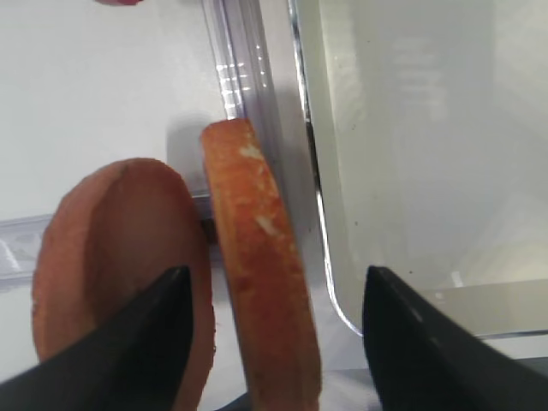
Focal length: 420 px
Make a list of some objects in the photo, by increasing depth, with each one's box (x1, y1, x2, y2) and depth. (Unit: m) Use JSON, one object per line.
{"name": "brown oval object", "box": [202, 119, 321, 411], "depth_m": 0.092}
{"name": "brown oval object", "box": [33, 158, 214, 411], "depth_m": 0.125}
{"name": "clear plastic tray", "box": [296, 0, 548, 335], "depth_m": 0.170}

